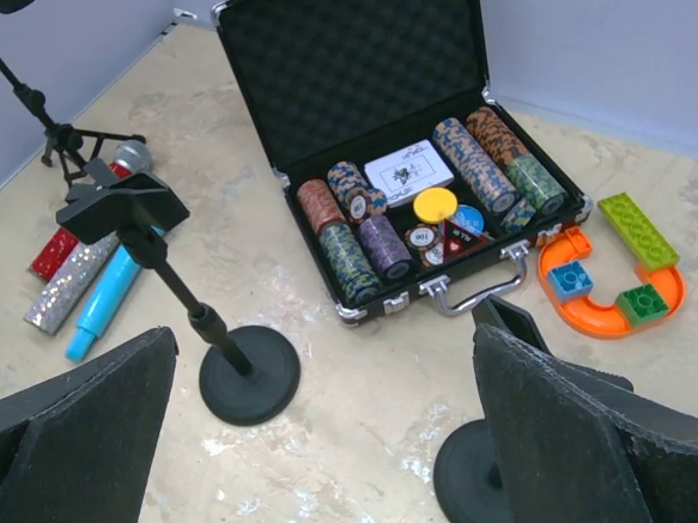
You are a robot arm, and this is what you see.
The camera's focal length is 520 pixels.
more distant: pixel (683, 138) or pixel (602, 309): Pixel (683, 138).
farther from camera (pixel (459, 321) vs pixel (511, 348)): Pixel (459, 321).
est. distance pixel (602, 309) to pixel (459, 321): 14 cm.
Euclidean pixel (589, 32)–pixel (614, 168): 16 cm.
